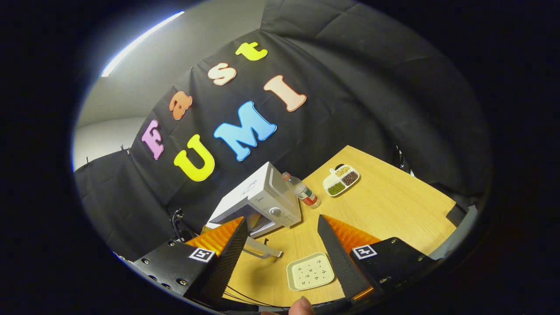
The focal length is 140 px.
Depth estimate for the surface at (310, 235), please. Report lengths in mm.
428
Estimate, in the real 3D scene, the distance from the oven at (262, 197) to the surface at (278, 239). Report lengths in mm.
251
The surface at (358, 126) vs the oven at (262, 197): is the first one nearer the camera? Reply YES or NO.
NO.
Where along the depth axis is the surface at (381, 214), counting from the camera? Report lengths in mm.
296
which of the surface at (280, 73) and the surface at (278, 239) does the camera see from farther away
surface at (280, 73)
